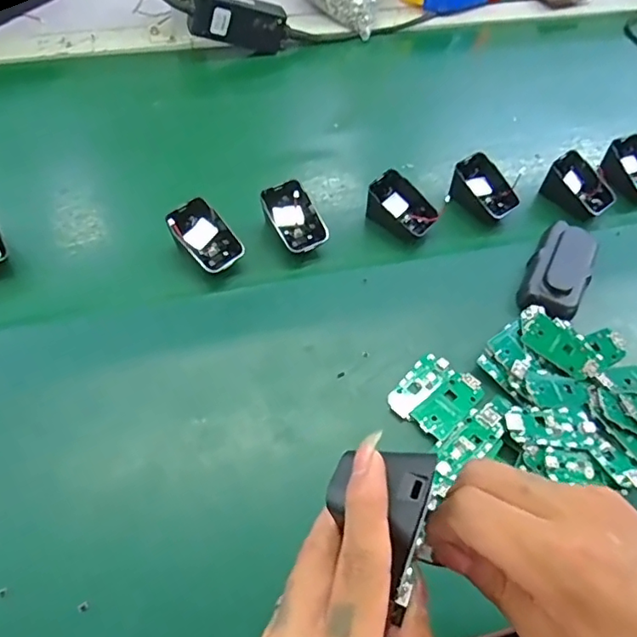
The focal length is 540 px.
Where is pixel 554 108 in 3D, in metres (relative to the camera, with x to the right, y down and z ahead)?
(0.373, -0.331, 0.856)

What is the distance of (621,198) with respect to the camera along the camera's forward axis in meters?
0.581

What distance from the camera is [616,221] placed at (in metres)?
0.566

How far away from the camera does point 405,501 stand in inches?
8.34

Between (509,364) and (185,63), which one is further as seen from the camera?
(185,63)

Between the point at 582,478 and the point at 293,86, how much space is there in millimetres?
609

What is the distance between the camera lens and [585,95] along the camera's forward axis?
0.841 meters

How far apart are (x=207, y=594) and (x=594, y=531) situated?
0.836ft

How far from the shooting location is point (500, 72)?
835mm

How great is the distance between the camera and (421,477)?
219mm

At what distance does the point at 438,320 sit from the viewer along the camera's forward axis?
0.473m

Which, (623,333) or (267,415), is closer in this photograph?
(267,415)

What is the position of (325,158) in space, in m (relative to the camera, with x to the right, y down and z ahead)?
(0.010, -0.231, 0.778)

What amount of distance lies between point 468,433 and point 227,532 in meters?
0.191

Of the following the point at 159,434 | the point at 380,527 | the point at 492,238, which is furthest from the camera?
the point at 492,238

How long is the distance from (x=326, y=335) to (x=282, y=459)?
113 millimetres

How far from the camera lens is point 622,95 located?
837mm

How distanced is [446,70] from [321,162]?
0.837 feet

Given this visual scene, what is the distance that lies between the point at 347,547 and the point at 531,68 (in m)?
0.857

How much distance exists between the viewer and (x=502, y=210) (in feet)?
1.804

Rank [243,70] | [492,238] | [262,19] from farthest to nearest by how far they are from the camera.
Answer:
[243,70]
[262,19]
[492,238]

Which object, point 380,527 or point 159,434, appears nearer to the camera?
point 380,527

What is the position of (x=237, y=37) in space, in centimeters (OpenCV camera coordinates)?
(-10.1, -35.0, 66.9)
